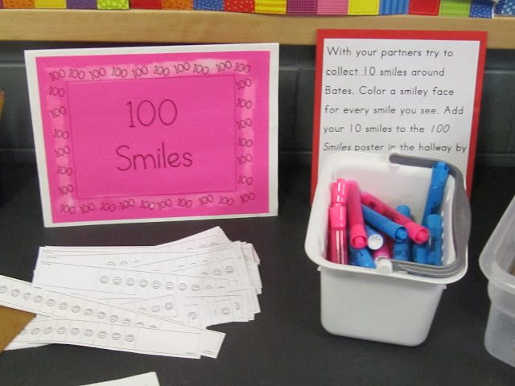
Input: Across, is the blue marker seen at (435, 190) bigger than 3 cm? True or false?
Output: False.
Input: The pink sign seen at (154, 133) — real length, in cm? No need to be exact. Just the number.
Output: 26
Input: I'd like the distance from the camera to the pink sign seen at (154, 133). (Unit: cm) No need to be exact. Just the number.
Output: 108
